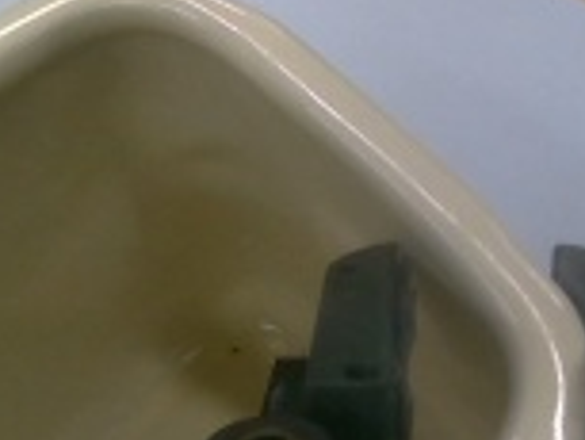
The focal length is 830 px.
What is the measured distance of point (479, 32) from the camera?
0.233m

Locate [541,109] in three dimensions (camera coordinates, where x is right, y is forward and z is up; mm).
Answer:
(67, 219, 30)

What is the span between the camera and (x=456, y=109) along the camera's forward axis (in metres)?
0.221

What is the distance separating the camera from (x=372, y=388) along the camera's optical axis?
74mm

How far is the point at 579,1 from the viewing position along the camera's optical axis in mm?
236

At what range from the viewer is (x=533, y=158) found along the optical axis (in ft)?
0.696

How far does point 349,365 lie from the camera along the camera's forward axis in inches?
3.04

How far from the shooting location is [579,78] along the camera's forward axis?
223mm

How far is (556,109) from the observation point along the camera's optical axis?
21.9 cm

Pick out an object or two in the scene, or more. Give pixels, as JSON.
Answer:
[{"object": "cup", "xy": [147, 17]}]

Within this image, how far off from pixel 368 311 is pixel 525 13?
0.571 feet

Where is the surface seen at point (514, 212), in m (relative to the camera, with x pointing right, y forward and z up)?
(0.056, 0.205, 0.002)
